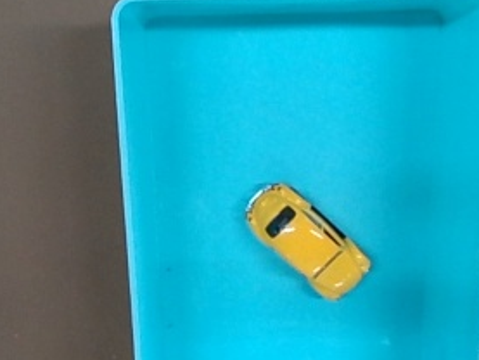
Q: how long is the thing, the yellow beetle car
In inches, please. Say it as you would aloud.
A: four inches
Q: Measure the straight-line distance from the yellow beetle car near 282,217 to the turquoise bin near 358,96. In inches, please. Say it as you would aloud.
A: four inches
Q: Does a 0.7 inches opening suffice to grasp the yellow beetle car across its width? (yes/no)
A: no
Q: What's the depth to the turquoise bin, in inches? Say it as you would aloud.
A: twenty inches
